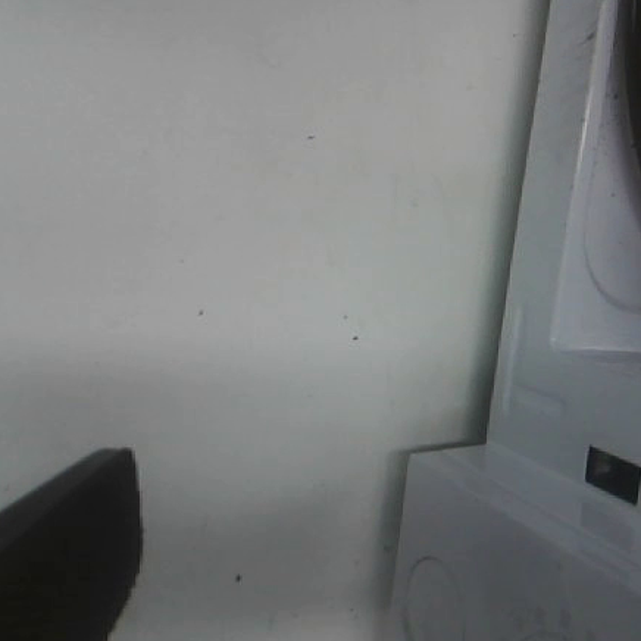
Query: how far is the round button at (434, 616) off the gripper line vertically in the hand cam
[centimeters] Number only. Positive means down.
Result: +11.7
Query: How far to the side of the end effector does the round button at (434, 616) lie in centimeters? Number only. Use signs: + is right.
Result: +0.7
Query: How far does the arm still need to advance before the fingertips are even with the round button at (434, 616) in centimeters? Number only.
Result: 9.7
